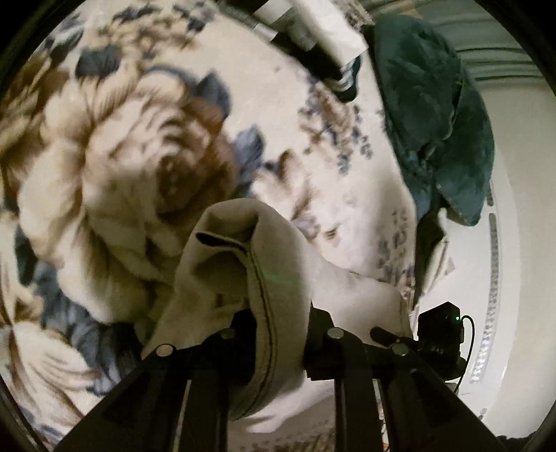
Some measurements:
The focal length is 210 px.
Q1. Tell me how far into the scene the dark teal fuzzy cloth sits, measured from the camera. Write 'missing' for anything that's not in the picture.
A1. 14.4 inches

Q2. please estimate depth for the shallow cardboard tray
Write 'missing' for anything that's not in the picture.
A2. missing

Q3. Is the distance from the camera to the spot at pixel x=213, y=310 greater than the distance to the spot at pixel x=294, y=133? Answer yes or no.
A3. No

